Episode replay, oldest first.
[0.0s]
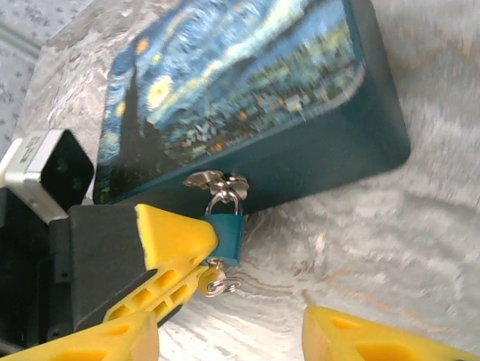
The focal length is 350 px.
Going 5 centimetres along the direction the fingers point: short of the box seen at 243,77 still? yep
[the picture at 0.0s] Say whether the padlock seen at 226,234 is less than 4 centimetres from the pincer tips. nope
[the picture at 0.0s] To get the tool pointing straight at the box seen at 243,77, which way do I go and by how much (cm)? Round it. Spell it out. right one centimetre, up five centimetres
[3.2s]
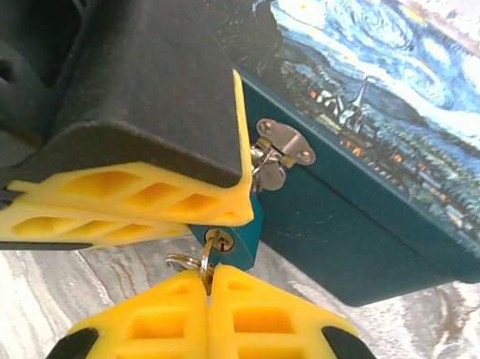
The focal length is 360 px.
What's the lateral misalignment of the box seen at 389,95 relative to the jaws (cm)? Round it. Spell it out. right seven centimetres
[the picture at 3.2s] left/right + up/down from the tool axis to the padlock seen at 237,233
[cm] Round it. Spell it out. right one centimetre, up zero centimetres
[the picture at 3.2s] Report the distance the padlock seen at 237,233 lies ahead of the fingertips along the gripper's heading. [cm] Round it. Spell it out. two centimetres
